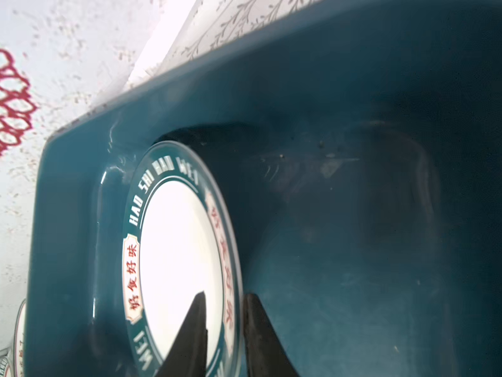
<question>Euclidean distance, fingertips → the lettered-rim plate at (178,250), in centimetres? Number only.</question>
<answer>7.9</answer>
